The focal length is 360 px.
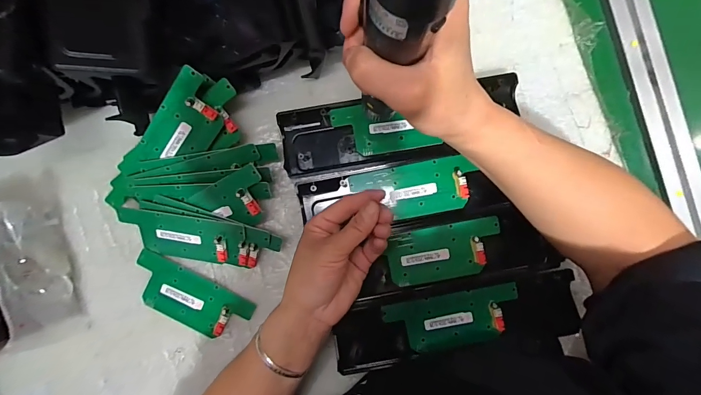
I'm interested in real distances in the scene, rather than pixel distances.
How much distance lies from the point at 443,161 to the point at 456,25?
186mm

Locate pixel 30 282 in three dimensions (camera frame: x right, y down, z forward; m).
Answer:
(-0.305, 0.081, 0.341)

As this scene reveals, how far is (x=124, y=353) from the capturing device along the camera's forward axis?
15.11 inches

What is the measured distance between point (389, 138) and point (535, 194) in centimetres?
16.2

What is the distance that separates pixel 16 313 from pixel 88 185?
0.451 feet

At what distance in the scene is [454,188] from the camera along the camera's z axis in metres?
0.37

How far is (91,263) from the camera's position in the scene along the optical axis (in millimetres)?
392

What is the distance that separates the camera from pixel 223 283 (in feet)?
1.26

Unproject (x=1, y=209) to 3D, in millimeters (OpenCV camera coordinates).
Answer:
(-322, 11, 330)

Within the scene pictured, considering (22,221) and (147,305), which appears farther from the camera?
(147,305)

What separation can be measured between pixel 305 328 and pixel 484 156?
19.4cm

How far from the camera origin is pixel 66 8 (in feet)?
0.82

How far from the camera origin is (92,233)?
391 mm

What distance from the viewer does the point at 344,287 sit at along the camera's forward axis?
0.30 meters

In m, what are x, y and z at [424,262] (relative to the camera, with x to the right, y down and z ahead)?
(0.076, 0.067, 0.366)

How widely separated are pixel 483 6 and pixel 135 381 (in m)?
0.55

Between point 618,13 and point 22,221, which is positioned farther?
point 618,13

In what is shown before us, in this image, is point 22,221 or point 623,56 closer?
point 22,221

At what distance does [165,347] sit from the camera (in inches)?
15.05

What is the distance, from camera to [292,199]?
38.0 centimetres

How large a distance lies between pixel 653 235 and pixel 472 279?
0.15 m
